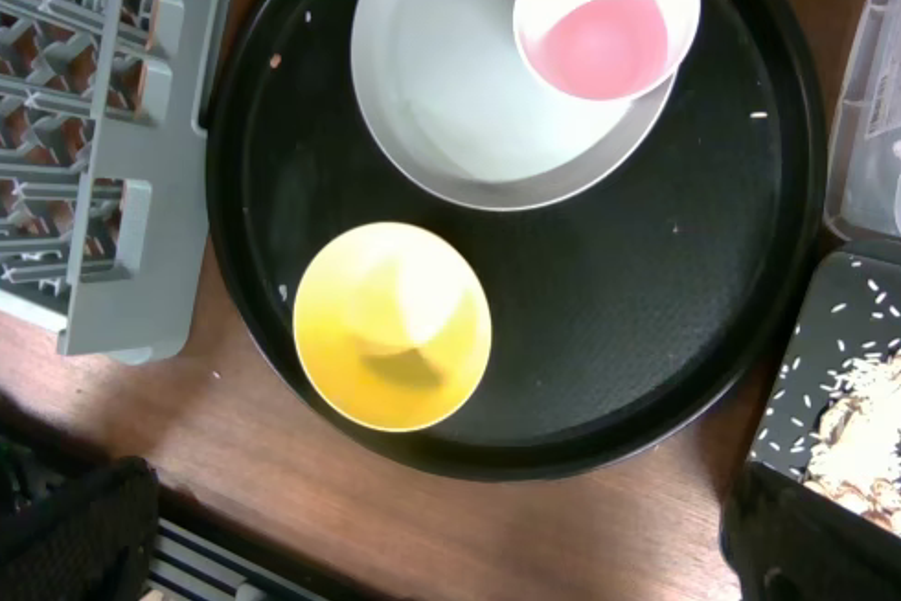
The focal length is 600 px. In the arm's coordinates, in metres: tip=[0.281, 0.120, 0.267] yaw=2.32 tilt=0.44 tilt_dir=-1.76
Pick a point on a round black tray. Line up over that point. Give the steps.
Round black tray: at (640, 276)
Going straight down, the gripper lands at: (564, 297)
Offset right in the picture ≈ 0.044 m
Offset up in the picture ≈ 0.014 m
Picture right, in the arm's axes = (cos(yaw), sin(yaw)) = (cos(2.32), sin(2.32)) = (-0.681, 0.732)
Picture up, in the arm's axes = (-sin(yaw), cos(yaw)) = (-0.732, -0.681)
Move = offset right * picture right + offset up * picture up = 0.044 * (-0.681, 0.732) + 0.014 * (-0.732, -0.681) = (-0.040, 0.023) m
New position = tip + move = (0.281, 0.120) + (-0.040, 0.023) = (0.241, 0.143) m
Distance to move = sqrt((-0.040)^2 + 0.023^2) = 0.046 m
Lined up before moving (within 0.02 m)? 0.046 >= 0.02, so no
